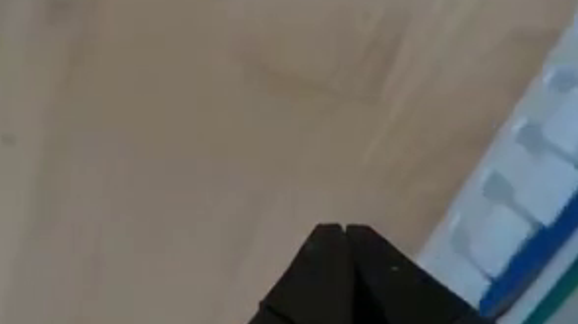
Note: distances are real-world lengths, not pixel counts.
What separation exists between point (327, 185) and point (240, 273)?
0.036 m

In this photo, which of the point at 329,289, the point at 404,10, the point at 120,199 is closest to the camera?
the point at 329,289

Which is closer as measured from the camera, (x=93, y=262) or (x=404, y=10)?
(x=404, y=10)

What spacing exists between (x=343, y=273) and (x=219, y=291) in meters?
0.107

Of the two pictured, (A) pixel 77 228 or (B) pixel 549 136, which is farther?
(A) pixel 77 228

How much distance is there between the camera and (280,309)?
0.074 metres

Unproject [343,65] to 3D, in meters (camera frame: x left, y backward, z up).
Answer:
(-0.014, -0.167, 0.025)

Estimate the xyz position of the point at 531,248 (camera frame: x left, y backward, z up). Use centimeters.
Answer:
(-6.4, -16.8, -2.3)

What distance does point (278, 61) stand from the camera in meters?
0.169

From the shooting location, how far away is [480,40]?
0.161m

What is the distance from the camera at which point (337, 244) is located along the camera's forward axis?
97 mm

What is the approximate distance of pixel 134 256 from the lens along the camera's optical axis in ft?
0.612

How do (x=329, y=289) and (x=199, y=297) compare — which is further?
(x=199, y=297)

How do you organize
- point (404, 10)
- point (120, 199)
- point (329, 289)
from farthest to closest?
point (120, 199)
point (404, 10)
point (329, 289)

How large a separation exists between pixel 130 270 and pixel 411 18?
0.107 metres

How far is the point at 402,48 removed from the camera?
0.540 feet

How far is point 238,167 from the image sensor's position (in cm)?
17.7

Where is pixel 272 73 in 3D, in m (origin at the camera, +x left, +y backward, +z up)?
(0.004, -0.170, 0.024)

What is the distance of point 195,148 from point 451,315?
116 millimetres

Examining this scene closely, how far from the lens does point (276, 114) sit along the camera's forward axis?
0.172 metres

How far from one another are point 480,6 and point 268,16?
0.179 feet

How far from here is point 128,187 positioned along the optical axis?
0.182 meters

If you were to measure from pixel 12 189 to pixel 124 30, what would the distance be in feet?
0.193
